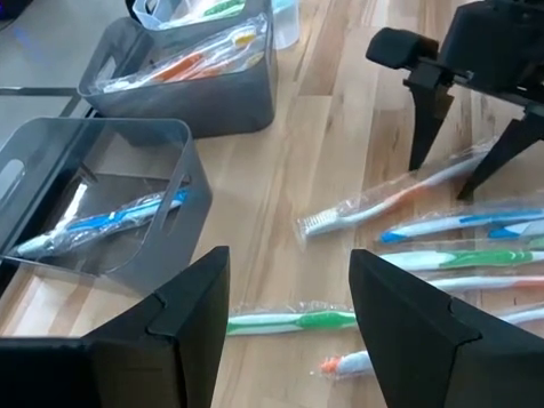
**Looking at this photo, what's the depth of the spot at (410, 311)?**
about 0.073 meters

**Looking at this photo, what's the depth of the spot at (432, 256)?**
about 0.276 meters

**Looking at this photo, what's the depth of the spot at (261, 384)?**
about 0.257 meters

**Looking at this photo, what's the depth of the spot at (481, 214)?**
about 0.291 meters

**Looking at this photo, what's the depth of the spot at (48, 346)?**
about 0.033 meters

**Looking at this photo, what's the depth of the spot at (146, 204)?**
about 0.352 meters

